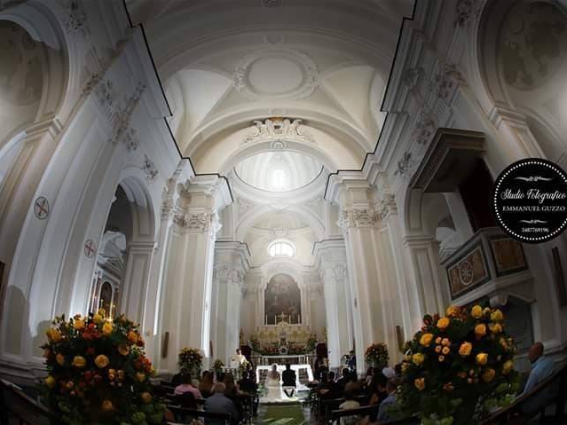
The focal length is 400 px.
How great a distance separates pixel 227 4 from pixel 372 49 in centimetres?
359

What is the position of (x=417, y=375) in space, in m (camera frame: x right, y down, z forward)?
(1.11, 1.36, 3.33)

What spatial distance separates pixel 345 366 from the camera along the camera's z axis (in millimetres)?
14291

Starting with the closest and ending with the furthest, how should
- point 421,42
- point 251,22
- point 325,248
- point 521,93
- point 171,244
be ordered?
point 521,93 → point 421,42 → point 251,22 → point 171,244 → point 325,248

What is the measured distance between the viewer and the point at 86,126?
6.68 m

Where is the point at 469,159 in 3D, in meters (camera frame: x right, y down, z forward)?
(3.02, -0.86, 6.51)

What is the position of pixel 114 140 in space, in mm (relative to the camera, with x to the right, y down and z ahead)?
(-3259, -1389, 7593)

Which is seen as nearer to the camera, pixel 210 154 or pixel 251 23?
pixel 251 23

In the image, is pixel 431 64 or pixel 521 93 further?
pixel 431 64

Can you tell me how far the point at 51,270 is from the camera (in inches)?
233

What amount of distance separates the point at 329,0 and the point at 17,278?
841 cm

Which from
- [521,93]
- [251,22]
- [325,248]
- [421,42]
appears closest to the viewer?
[521,93]

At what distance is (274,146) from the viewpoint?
14.1 meters

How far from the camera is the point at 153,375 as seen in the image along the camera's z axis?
147 inches

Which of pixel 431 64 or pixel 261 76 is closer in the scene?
pixel 431 64

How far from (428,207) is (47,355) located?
929 cm

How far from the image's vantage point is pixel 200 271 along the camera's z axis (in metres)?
11.8

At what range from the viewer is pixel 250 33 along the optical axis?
1001 centimetres

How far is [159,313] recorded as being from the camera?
34.4 ft

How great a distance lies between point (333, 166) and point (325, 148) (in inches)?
28.4

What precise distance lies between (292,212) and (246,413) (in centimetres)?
1320

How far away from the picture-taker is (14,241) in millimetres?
5159

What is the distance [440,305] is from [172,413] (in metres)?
6.62
